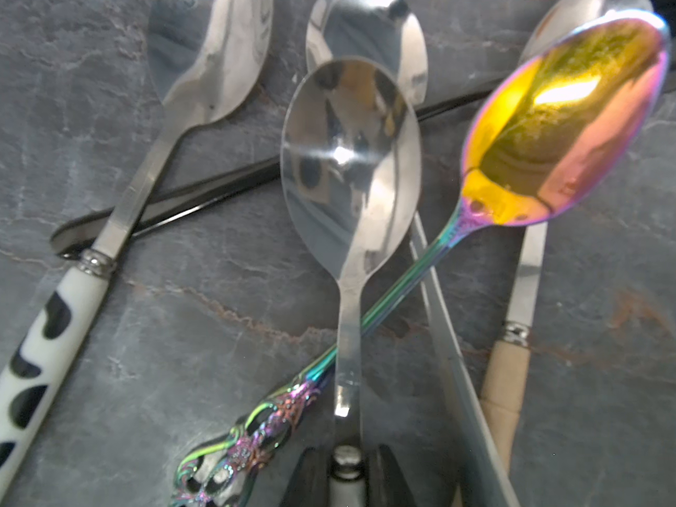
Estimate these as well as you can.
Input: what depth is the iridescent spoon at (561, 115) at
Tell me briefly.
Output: 0.083 m.
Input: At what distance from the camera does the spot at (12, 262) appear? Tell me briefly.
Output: About 0.106 m.
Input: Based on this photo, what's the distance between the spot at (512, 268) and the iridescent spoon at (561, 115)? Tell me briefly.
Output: Somewhere around 0.040 m.
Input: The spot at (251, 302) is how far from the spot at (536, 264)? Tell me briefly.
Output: I get 0.085 m.
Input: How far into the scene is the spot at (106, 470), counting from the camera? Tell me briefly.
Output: 0.098 m from the camera.
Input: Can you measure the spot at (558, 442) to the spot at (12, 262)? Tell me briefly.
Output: Looks like 0.166 m.
